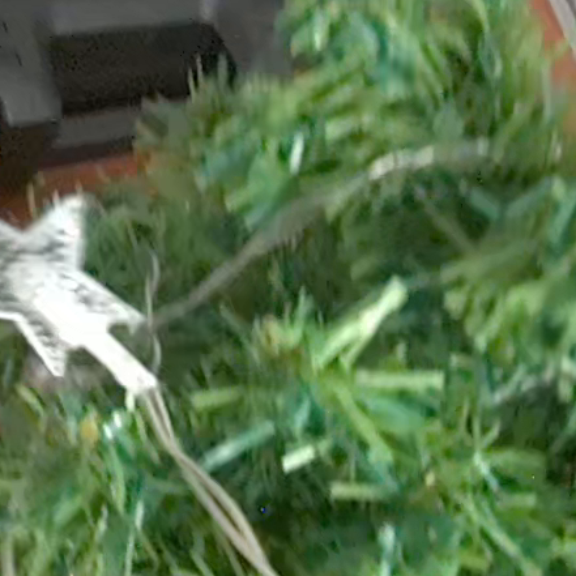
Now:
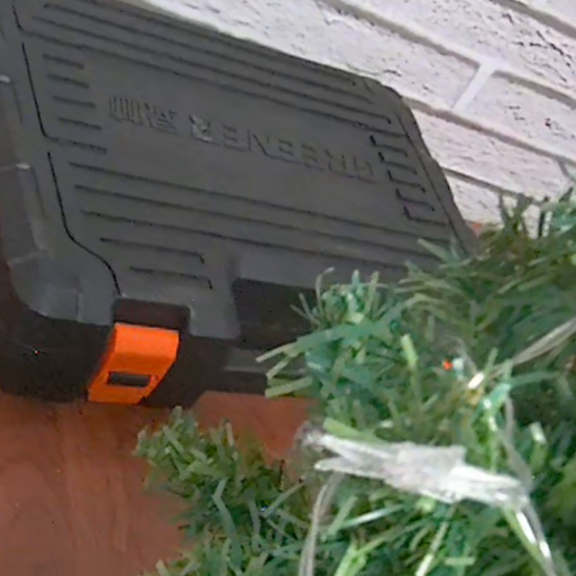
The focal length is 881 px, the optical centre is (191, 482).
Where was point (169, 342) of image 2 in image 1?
out of view
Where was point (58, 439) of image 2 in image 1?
out of view
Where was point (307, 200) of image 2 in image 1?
out of view
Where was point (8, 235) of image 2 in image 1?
out of view
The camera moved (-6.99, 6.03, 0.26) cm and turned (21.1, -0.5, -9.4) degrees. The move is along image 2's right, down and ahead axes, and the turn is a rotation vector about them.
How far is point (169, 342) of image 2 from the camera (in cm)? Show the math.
Same point in image 1: out of view, so can't triangulate
Estimated depth ≈ 44.9 cm
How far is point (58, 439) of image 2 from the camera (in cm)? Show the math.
Same point in image 1: out of view, so can't triangulate
Estimated depth ≈ 46.4 cm
